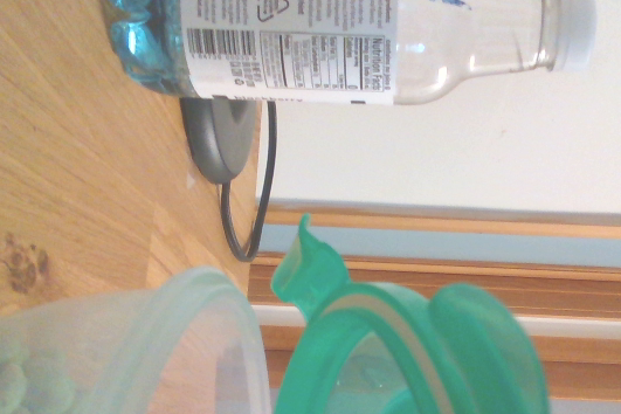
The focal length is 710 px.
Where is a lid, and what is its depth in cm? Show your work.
Position in the image: (578, 18)
Edges: (558, 30), (594, 31)
Size in the image = sqrt((594 - 558)^2 + (31 - 30)^2) = 36 px
Actual size: about 1.5 cm
Distance from the camera = focal length * actual size / size in the image = 710 * 1.5 / 36 = 29.6 cm
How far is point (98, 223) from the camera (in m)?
0.295
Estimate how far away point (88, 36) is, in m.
0.277
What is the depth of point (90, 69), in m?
0.281
